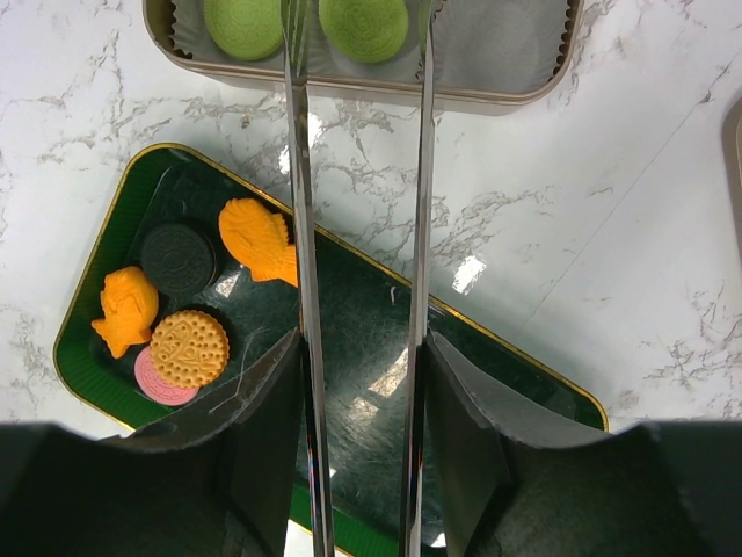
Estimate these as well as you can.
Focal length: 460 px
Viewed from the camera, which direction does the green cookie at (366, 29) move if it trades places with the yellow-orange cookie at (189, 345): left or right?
Left
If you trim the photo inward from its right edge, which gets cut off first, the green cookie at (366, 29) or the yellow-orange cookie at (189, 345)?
The green cookie
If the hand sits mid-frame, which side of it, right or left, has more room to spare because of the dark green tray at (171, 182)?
Right
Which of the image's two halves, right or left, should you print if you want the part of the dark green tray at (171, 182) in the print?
Left
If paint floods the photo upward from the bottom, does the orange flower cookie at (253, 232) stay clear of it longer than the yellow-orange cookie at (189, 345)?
Yes
